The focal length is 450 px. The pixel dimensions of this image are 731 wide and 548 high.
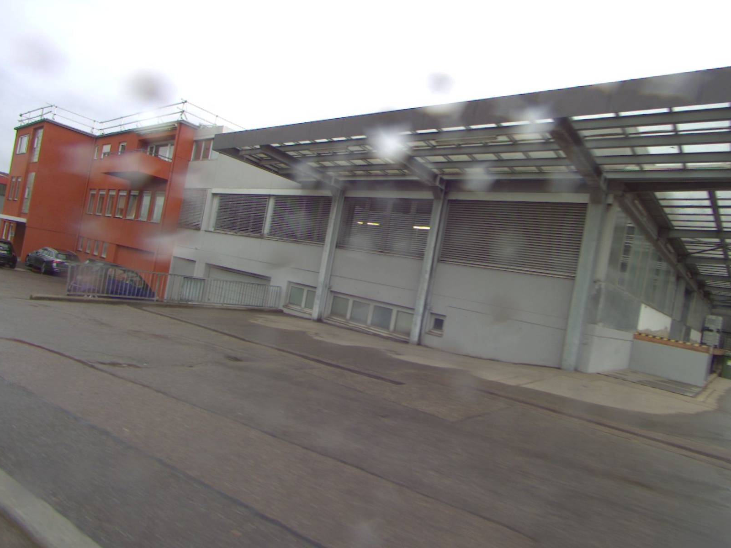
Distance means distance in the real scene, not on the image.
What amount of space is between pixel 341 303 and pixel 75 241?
2627cm

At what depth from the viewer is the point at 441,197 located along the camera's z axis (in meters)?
13.6

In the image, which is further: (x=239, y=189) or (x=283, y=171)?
(x=239, y=189)

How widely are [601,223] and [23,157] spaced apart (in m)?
39.2

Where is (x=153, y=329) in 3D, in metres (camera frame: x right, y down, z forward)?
(-4.56, 1.15, 9.90)

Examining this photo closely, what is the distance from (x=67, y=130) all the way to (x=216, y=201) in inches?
663

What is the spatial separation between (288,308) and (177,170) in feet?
38.7

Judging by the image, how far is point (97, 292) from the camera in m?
14.4

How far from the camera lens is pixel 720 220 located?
41.5 feet

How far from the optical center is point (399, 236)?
29.1m

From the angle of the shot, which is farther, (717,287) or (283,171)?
(717,287)

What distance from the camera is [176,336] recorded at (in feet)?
29.9

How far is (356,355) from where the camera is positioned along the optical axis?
991 cm

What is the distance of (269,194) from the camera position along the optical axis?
65.9 feet

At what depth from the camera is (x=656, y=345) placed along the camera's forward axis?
44.7 feet

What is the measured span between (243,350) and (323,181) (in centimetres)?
914

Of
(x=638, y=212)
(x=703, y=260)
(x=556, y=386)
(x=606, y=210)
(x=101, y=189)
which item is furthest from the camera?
(x=101, y=189)

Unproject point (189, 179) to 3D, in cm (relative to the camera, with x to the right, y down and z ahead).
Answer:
(-952, -495, 2509)

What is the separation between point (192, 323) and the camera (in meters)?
12.1

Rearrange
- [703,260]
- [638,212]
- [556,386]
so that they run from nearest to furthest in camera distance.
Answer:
[556,386] → [638,212] → [703,260]

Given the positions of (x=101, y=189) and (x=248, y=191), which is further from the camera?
(x=101, y=189)

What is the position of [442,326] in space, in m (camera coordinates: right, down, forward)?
(2.36, 1.55, 13.61)

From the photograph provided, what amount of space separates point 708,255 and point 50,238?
38.7 metres
